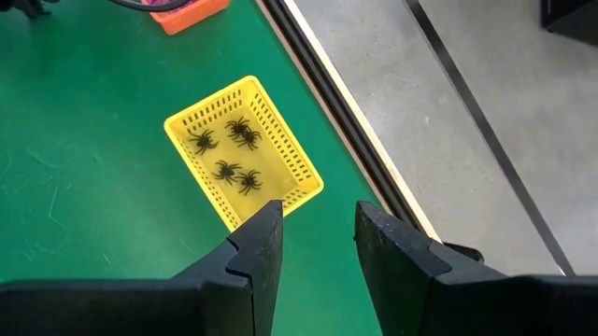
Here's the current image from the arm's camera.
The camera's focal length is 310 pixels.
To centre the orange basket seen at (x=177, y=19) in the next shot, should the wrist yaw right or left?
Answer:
left
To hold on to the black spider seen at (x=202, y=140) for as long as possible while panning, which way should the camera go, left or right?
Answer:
left
